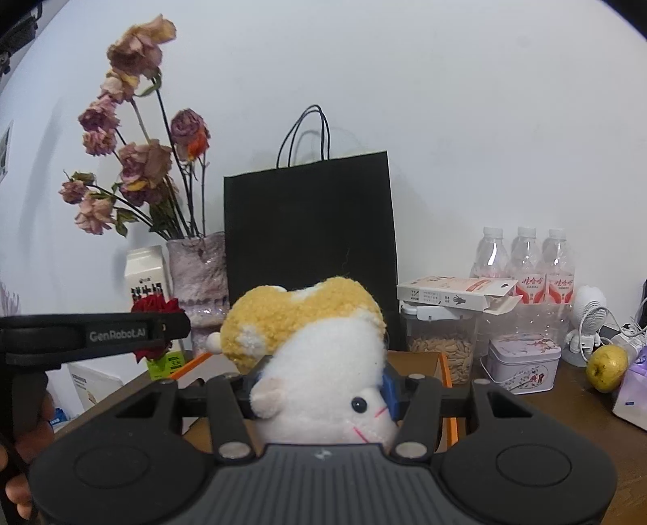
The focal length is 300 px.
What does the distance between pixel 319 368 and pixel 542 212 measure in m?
0.495

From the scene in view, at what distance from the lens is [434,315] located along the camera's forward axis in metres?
0.365

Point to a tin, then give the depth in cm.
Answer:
(522, 360), 32.9 cm

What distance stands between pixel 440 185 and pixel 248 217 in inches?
11.93

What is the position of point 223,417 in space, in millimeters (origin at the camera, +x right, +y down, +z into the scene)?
(-26, 33, 70)

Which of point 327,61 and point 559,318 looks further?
point 327,61

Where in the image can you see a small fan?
(586,323)

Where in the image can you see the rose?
(156,307)

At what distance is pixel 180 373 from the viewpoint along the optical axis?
0.348 metres

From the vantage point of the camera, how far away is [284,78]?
17.62 inches

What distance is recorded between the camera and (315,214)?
15.05 inches

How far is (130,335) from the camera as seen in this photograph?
114 millimetres

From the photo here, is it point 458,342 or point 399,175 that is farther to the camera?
point 399,175

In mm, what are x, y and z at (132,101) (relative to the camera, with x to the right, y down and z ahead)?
(-318, -312, 344)

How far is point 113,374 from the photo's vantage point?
76.3 cm

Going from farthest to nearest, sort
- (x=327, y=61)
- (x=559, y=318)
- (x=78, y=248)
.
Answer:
1. (x=78, y=248)
2. (x=327, y=61)
3. (x=559, y=318)

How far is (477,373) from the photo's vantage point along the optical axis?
40.7 centimetres

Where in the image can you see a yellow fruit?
(607, 368)

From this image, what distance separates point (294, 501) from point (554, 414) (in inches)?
15.67

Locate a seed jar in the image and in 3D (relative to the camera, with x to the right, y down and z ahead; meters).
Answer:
[441,347], at (0.159, 0.078, 0.384)

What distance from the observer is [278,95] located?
0.459 metres

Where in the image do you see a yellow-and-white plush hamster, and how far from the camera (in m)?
[320, 347], 0.113 m

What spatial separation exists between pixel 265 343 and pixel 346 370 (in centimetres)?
5.7
